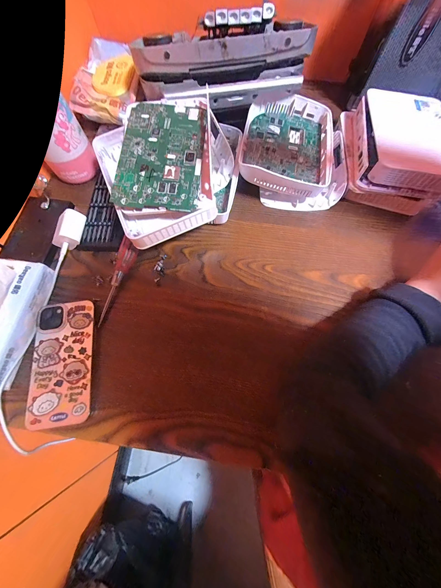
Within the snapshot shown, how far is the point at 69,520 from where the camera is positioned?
64.2cm

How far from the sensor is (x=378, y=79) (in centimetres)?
37.3

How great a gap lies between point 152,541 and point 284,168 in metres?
1.04

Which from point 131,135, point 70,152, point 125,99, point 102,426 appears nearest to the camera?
point 102,426

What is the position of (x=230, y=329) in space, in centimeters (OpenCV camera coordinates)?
(1.3, 4.7, 29.3)

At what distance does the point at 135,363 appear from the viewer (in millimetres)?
276

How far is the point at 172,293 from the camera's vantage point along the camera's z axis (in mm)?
306

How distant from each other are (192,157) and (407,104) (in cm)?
34.4

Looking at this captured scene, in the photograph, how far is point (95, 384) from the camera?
0.862 ft

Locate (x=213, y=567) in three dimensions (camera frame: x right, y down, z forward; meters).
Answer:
(-0.024, 0.920, 0.738)

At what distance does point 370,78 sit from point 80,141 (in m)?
0.48

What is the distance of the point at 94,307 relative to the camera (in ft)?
0.96

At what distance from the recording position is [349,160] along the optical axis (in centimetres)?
33.8

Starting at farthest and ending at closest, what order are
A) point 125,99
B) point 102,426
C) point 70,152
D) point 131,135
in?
point 125,99 → point 70,152 → point 131,135 → point 102,426

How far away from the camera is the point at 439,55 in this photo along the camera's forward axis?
32.4 centimetres

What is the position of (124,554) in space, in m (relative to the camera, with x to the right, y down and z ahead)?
(-0.254, 0.686, 0.579)

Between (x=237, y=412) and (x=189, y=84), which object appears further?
(x=189, y=84)

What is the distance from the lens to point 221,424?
0.838 feet

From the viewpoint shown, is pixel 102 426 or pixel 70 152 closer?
pixel 102 426

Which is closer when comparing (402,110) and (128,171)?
(128,171)

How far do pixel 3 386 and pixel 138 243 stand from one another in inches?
8.81

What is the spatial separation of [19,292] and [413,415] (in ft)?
1.53
